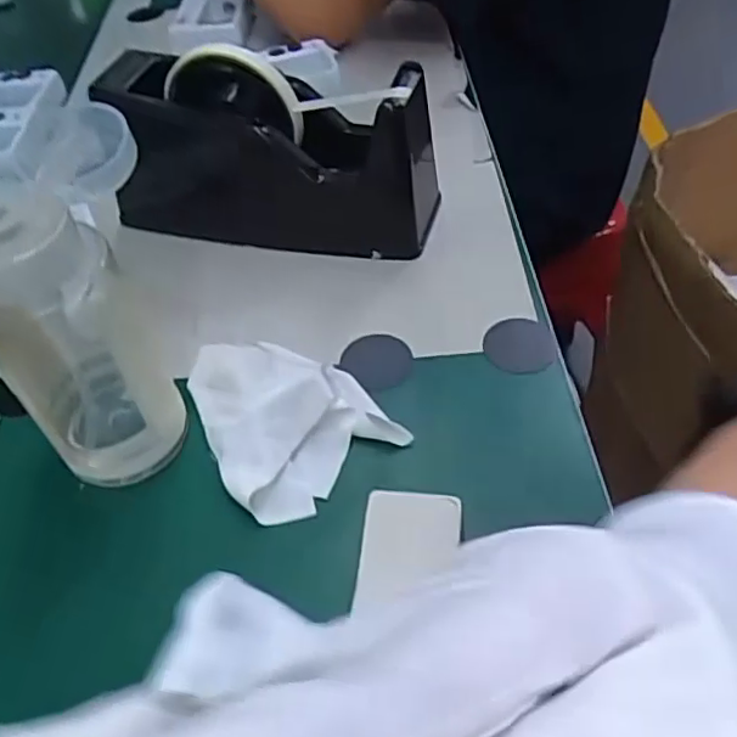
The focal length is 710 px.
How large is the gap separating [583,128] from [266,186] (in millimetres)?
392

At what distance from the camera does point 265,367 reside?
14.26 inches

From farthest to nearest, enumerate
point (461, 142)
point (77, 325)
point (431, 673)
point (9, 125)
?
point (9, 125) > point (461, 142) > point (77, 325) > point (431, 673)

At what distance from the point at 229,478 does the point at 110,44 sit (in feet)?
1.984

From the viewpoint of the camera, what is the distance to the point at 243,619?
11.2 cm

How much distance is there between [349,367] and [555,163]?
0.389 metres

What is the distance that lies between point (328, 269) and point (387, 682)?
354mm

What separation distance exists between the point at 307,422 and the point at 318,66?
0.337 metres

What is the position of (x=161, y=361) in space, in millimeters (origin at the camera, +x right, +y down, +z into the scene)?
(-103, -3, 354)

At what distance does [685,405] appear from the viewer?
32.59 inches

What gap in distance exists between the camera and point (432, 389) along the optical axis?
0.365 meters

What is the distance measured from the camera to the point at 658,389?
0.836 m

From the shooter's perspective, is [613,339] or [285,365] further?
[613,339]

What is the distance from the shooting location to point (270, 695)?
10.1cm

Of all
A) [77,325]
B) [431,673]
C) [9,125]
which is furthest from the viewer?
[9,125]

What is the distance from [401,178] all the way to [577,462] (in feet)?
0.666

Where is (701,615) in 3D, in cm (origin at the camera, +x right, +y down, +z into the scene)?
(5.7, 4.2, 12.2)

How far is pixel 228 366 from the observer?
0.366 meters

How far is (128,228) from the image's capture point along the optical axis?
477 millimetres

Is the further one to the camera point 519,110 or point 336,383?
point 519,110

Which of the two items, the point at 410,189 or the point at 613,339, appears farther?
the point at 613,339

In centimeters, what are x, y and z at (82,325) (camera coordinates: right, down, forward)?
(-12.2, -1.8, 30.4)

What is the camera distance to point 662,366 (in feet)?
2.715
